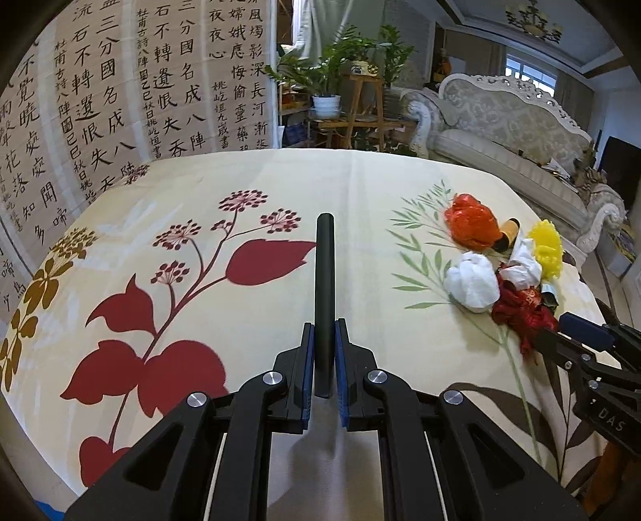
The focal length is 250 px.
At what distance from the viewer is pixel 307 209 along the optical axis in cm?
25.5

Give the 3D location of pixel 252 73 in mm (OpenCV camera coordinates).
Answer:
(-304, -837, 771)

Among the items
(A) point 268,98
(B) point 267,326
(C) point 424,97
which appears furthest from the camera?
(C) point 424,97

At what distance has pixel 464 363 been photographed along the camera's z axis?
5.38 inches

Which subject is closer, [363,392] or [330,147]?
[363,392]

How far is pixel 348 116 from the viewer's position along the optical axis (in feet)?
3.849

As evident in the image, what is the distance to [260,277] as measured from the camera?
7.30 inches

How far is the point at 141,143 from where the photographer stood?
603 millimetres

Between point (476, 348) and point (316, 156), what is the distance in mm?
351

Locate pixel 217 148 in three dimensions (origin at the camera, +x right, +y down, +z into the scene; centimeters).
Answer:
(-44.6, -50.9, 87.6)

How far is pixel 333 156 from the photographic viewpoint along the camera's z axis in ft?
1.236

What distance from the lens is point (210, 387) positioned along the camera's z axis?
0.122m

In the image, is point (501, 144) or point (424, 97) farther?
point (501, 144)

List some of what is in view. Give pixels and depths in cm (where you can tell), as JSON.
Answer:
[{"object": "sofa", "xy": [513, 132], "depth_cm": 136.5}, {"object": "black rod", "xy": [325, 273], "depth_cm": 12.6}, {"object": "calligraphy screen", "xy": [100, 100]}]

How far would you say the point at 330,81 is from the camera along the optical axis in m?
1.078

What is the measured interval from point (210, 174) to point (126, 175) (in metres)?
0.234

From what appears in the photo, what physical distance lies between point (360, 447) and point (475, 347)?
10.5 centimetres

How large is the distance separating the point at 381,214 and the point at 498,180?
33.1cm
